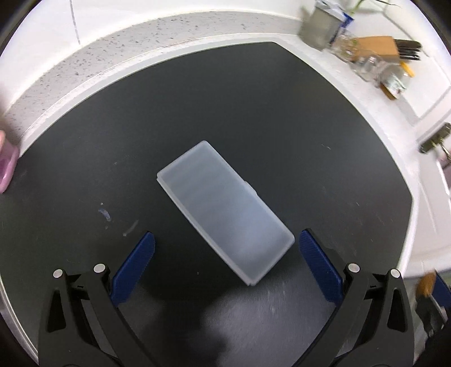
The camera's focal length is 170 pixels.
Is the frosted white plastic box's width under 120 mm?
Yes

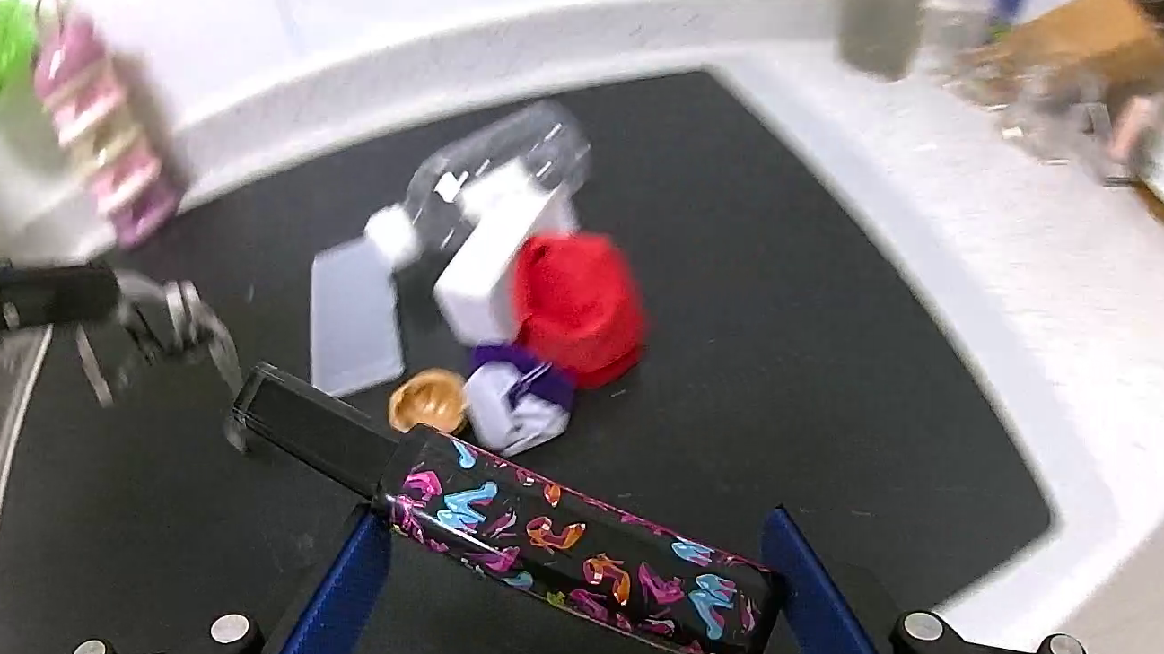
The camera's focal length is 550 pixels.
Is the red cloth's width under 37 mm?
No

